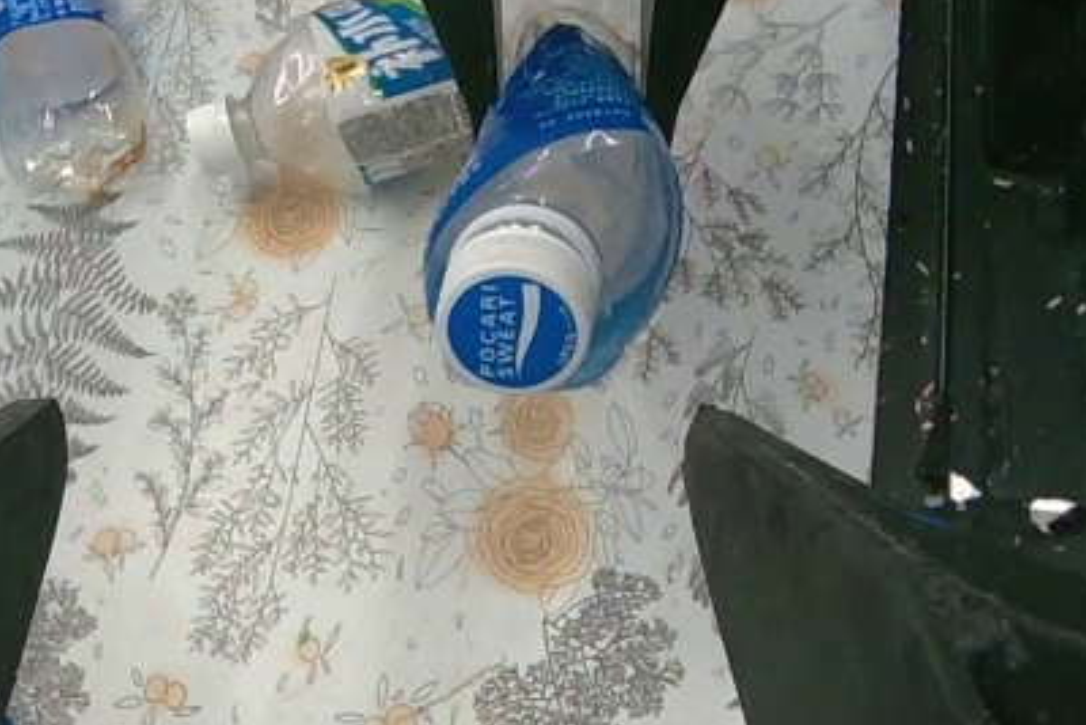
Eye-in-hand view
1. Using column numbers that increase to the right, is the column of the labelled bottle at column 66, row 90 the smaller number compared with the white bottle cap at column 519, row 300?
yes
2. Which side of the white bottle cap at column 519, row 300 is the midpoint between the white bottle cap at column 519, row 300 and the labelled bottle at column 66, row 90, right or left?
left
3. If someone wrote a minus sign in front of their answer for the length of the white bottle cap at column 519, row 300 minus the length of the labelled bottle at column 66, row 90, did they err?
no
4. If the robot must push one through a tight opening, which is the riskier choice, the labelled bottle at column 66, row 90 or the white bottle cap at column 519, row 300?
the labelled bottle
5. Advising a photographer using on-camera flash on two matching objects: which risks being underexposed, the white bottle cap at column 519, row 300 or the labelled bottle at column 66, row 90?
the labelled bottle
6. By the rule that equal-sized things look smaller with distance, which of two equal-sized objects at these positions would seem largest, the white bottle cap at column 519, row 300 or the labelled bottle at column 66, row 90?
the white bottle cap
